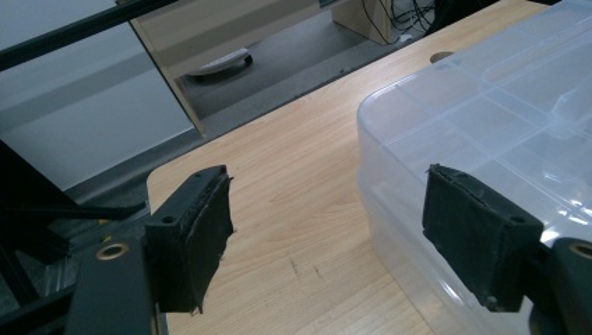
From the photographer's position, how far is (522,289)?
0.233 ft

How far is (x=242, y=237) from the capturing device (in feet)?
1.244

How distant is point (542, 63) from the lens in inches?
8.72

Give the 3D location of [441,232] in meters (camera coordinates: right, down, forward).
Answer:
(0.045, 0.020, 0.093)

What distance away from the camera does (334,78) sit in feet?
5.286

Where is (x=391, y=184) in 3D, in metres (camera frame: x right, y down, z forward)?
(0.065, 0.012, 0.209)

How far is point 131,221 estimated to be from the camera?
1.241m

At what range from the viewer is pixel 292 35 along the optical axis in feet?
6.874

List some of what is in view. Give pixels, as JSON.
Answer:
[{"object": "box", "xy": [489, 119]}]

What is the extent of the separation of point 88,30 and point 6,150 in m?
0.510

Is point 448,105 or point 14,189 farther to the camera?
point 14,189

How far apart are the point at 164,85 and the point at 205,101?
0.460 metres

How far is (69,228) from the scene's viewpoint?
129.0 cm

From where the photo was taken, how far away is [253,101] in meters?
1.669

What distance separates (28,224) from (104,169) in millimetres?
377

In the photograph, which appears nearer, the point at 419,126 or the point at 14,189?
the point at 419,126

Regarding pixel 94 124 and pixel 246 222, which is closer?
pixel 246 222

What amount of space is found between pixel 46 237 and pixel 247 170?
114.4 centimetres
